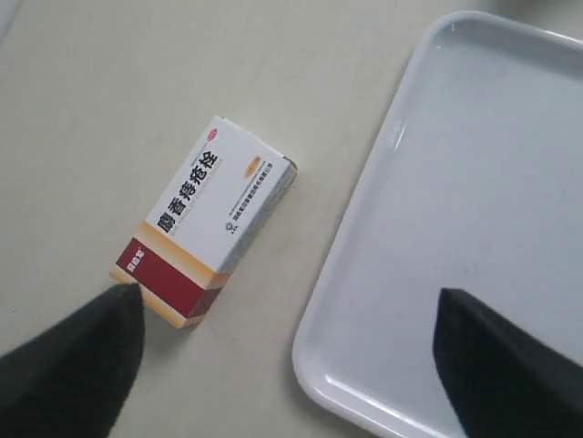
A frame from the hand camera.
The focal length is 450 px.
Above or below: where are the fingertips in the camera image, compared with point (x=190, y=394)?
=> above
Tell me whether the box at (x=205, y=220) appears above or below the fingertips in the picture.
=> above
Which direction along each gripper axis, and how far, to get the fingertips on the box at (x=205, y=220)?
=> left 5.4 centimeters, down 3.8 centimeters and forward 15.3 centimeters
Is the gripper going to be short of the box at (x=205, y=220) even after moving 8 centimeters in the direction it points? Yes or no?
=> yes
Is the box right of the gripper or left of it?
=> left
